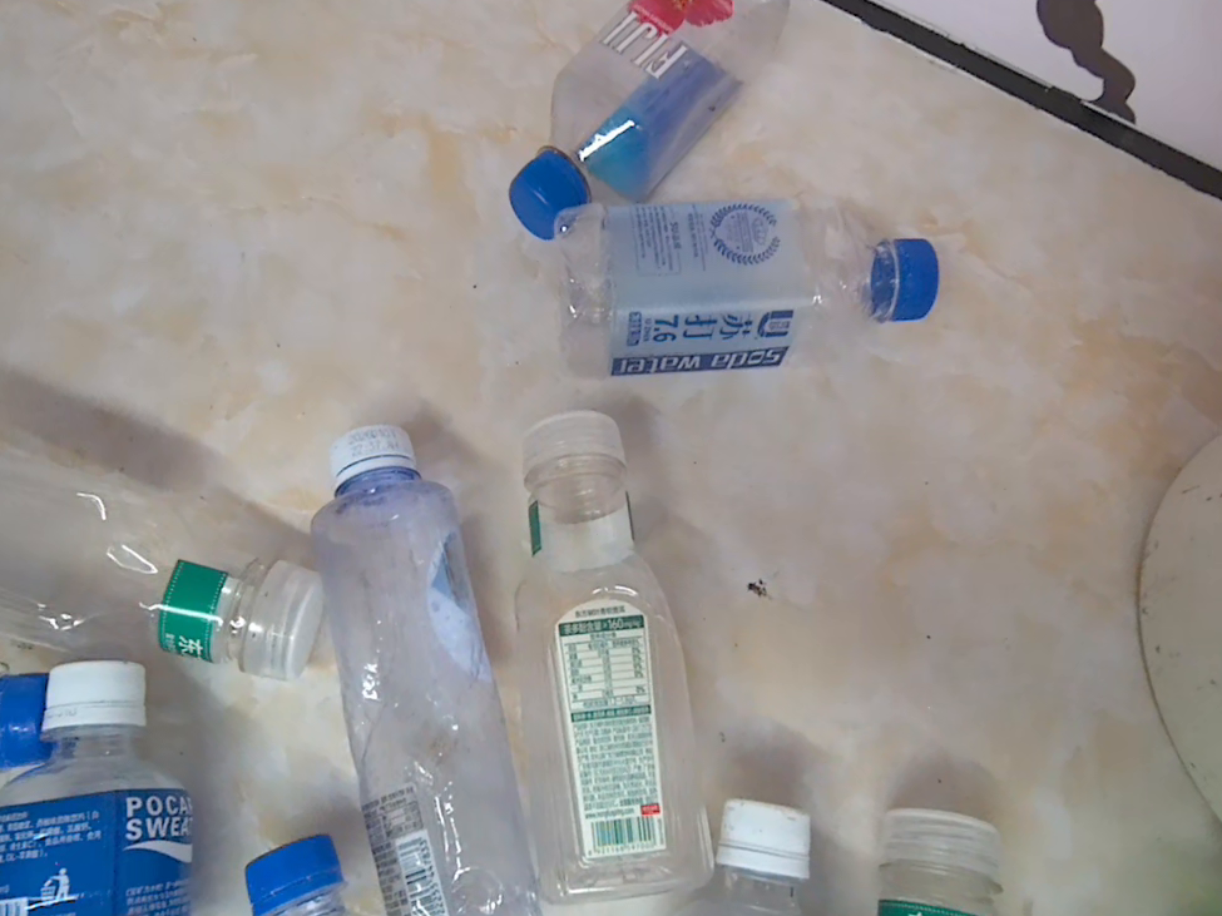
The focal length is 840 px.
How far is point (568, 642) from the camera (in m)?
0.282
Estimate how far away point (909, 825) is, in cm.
29.8
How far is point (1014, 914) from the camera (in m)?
0.318
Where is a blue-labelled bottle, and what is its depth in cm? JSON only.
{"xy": [682, 48], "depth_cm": 37.0}
